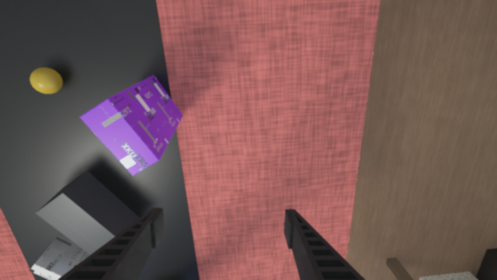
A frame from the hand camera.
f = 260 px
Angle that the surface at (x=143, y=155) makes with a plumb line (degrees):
90
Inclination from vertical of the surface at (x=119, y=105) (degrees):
1
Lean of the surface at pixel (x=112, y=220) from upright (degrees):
0
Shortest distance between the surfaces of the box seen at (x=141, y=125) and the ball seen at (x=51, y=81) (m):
0.107
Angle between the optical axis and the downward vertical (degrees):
22
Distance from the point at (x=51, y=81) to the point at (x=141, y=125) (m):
0.211
